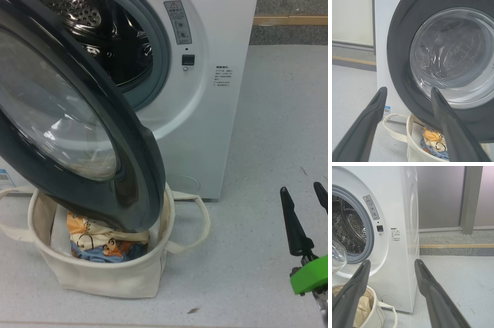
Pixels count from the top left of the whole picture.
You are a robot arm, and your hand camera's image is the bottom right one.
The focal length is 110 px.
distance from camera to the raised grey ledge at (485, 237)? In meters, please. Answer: about 1.172m
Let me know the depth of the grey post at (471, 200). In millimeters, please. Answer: about 1130mm
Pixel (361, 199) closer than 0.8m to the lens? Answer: yes
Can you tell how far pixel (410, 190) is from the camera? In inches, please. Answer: about 16.8in
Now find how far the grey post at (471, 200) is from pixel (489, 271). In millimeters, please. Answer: about 660mm
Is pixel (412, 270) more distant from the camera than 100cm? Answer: no
